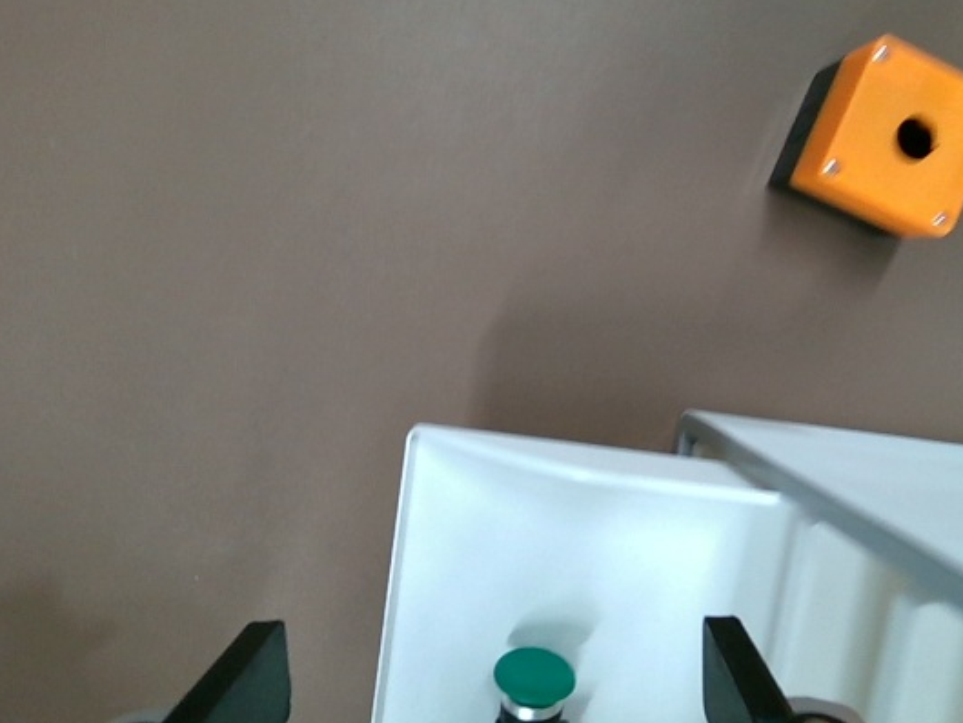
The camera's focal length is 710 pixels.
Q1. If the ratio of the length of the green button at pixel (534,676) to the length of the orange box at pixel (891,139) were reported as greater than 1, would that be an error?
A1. yes

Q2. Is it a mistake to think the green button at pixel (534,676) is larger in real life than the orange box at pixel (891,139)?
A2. yes

